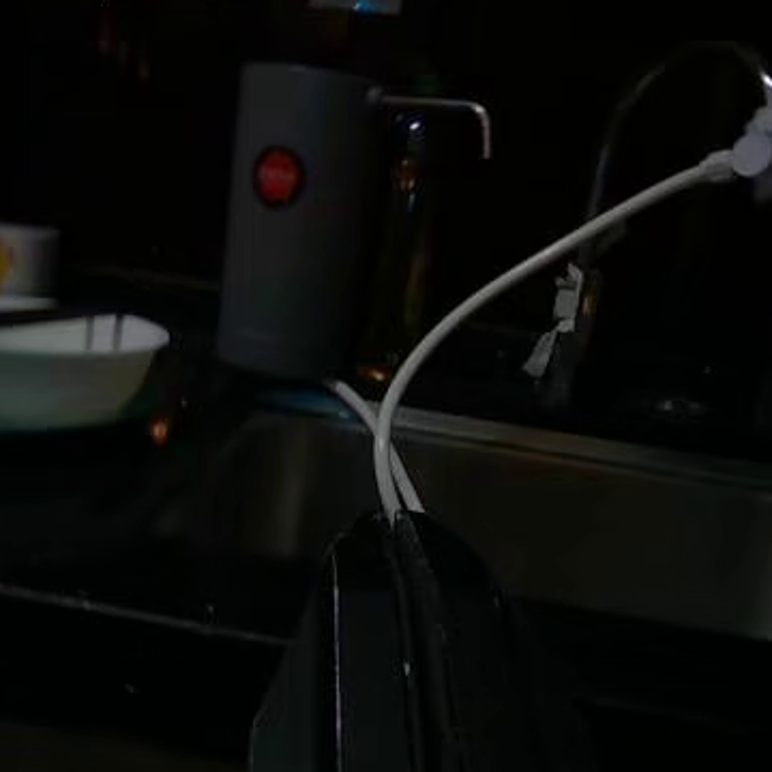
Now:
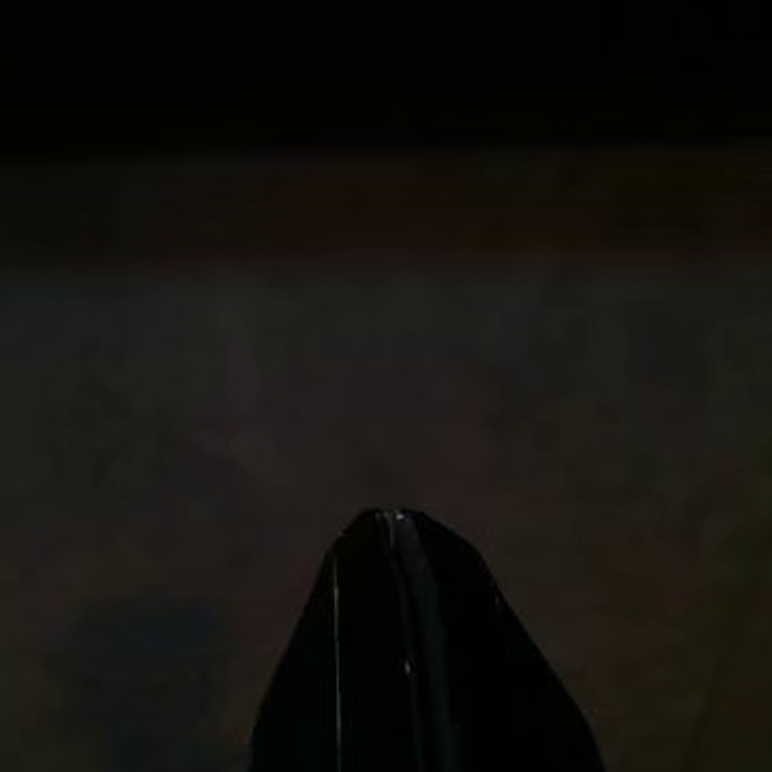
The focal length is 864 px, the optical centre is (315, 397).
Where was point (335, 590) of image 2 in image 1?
on the gripper
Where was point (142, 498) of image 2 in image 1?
out of view
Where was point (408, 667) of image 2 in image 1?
on the gripper
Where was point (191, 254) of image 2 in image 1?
out of view
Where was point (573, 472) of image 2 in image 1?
out of view
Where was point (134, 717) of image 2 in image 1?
out of view
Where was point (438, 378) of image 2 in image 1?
out of view
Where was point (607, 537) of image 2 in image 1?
out of view
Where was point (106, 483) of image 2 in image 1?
out of view
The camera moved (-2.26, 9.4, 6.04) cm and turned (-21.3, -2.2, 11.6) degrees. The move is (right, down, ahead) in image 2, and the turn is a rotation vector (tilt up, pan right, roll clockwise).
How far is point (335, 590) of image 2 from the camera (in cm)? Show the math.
Match in image 1: it moves with the camera, so can't triangulate
Depth ≈ 9.3 cm
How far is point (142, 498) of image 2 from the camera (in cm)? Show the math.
Match in image 1: out of view, so can't triangulate
Depth ≈ 38.0 cm
